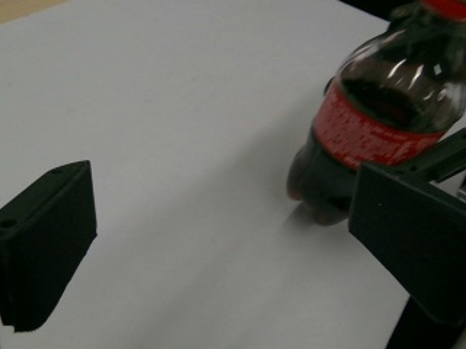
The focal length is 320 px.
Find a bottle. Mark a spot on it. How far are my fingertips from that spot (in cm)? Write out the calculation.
Where the fingertips would meet: at (231, 192), depth ≈ 11.2 cm
Bottle: at (396, 98), depth ≈ 14.7 cm
Forward = object depth − fingertip depth = 14.7 − 11.2 = 3.5 cm
Right of the fingertips ≈ 8.1 cm
Down from the fingertips ≈ -4.2 cm
Distance = √(forward² + right² + down²) = √(3.5² + 8.1² + (-4.2)²) = 9.8 cm
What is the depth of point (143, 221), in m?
0.238
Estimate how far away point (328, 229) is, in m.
0.251
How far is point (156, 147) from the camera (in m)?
0.282
